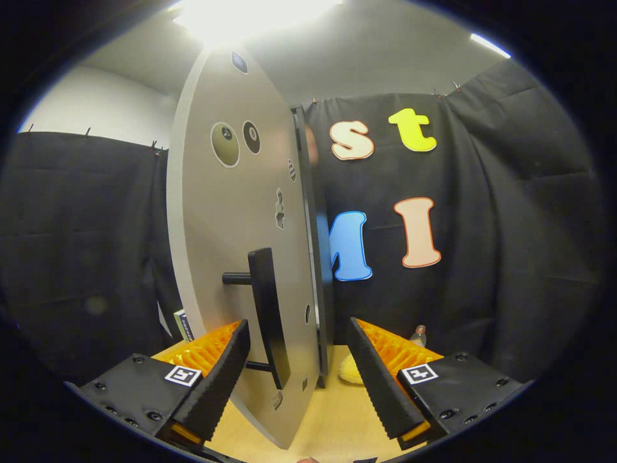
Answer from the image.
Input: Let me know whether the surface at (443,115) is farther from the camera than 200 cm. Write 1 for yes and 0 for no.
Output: 0
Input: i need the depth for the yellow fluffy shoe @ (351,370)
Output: 53 cm
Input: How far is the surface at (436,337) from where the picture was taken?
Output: 71 cm
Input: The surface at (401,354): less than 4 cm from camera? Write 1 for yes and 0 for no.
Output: 0
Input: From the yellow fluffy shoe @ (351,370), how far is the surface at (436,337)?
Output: 48 cm
